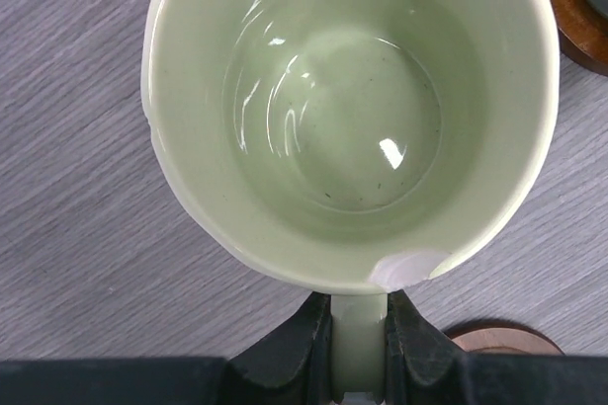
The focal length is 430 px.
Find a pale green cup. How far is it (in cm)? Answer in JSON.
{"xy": [351, 116], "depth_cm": 16.9}
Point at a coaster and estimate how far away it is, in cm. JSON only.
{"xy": [593, 40], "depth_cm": 17.0}
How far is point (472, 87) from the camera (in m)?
0.119
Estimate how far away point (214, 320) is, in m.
0.198
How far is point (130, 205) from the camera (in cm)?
18.8
